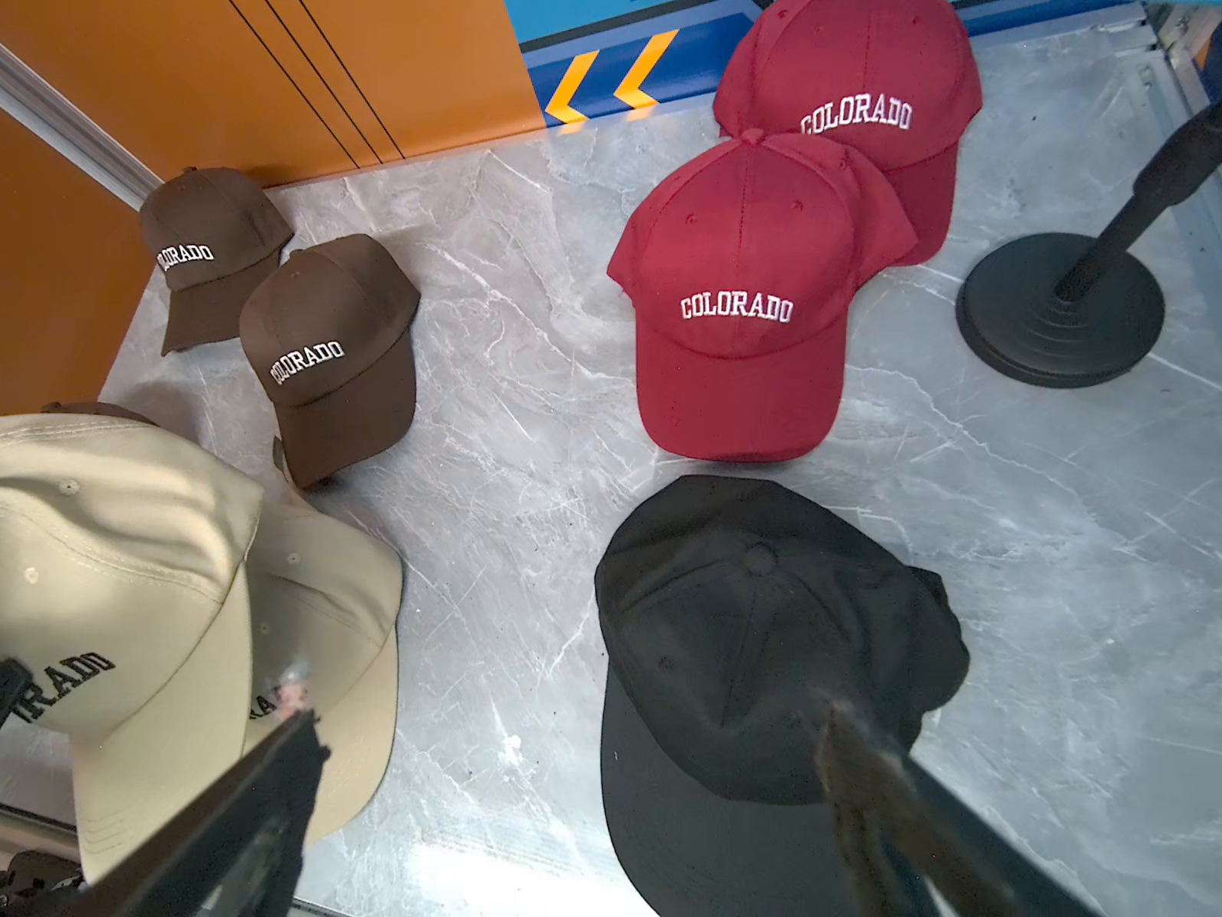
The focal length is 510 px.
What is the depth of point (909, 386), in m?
0.388
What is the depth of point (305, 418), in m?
0.513
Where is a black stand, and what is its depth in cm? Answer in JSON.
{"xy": [1058, 313], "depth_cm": 35.6}
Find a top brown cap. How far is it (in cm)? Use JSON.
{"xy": [218, 234], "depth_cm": 61.2}
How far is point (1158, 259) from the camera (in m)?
0.368
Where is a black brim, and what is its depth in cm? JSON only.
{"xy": [717, 857], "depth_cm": 30.7}
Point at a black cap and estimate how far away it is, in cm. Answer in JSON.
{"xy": [763, 613], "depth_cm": 26.9}
